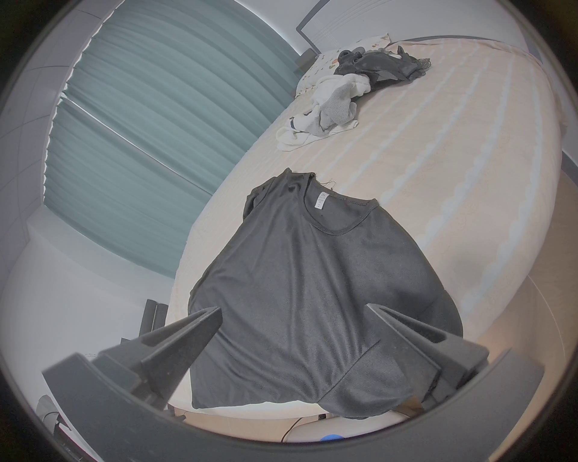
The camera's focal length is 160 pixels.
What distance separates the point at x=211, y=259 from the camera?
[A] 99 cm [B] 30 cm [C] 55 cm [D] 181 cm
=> C
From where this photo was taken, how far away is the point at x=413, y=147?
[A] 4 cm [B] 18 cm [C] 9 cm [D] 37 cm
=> B
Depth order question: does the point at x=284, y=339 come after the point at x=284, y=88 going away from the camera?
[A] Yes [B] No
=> B
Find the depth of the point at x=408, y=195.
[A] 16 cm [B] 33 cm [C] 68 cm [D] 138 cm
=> A
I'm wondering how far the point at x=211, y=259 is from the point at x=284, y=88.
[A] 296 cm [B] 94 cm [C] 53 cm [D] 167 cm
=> D
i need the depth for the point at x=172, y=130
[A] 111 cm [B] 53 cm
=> A
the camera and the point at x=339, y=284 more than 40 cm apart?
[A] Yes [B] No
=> B
